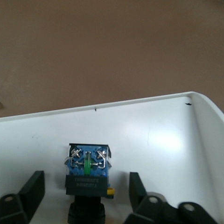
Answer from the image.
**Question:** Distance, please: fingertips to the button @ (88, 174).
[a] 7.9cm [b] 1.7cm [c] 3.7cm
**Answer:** [b] 1.7cm

